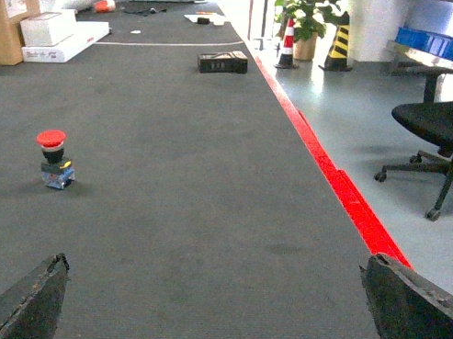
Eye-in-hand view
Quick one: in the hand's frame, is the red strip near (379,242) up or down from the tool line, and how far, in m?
You'd move 0.217 m down.
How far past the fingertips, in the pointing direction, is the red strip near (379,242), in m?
About 0.276 m along the axis.
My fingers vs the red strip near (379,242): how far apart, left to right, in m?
0.229 m right or so.
